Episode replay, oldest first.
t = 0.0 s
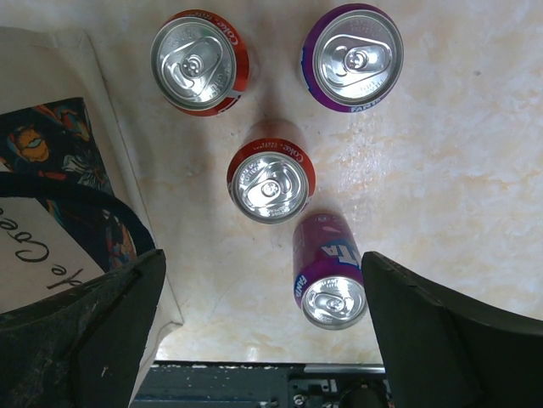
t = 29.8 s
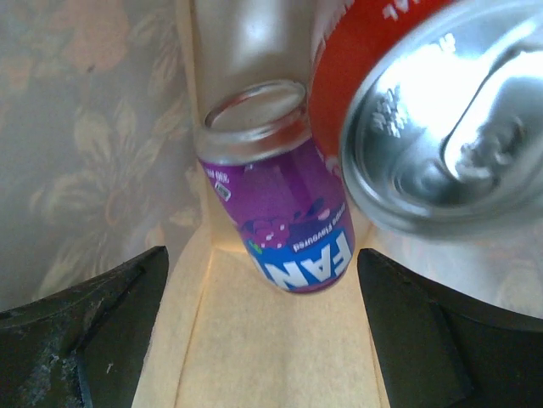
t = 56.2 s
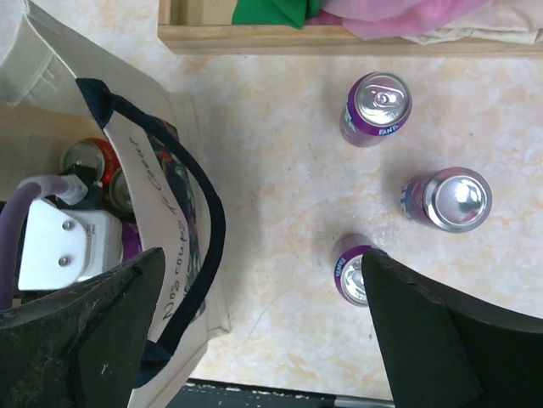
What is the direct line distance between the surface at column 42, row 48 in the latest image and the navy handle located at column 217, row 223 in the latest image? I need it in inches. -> 8.0
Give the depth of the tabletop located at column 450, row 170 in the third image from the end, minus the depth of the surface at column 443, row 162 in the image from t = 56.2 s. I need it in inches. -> -3.5
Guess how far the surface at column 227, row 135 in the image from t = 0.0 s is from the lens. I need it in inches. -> 13.1
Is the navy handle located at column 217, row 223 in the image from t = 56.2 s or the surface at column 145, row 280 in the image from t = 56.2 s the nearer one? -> surface at column 145, row 280 in the image from t = 56.2 s
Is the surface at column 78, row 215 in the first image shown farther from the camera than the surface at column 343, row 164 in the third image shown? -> no
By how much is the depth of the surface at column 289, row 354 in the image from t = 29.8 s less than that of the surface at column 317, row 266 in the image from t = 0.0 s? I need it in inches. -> 3.3
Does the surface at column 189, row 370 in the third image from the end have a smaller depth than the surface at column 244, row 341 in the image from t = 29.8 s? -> no
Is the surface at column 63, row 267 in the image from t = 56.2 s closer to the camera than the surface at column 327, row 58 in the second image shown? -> no
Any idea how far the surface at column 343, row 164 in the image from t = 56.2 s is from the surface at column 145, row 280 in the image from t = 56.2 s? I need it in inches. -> 14.1
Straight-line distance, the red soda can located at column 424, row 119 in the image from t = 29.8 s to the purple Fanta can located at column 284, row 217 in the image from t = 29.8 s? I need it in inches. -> 3.8
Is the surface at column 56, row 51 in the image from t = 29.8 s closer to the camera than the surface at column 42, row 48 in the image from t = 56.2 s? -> yes
